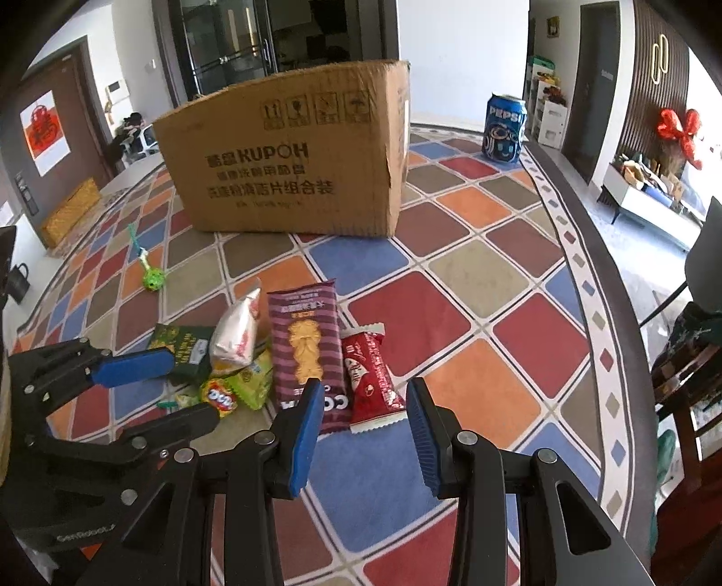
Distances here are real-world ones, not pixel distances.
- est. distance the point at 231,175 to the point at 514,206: 29.8 cm
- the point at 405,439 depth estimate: 14.2 cm
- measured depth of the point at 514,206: 27.2 cm
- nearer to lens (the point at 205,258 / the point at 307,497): The point at 307,497
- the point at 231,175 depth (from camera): 20.5 cm
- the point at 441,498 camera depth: 6.6 cm
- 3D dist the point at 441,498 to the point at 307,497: 9.2 cm
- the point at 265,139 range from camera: 17.3 cm
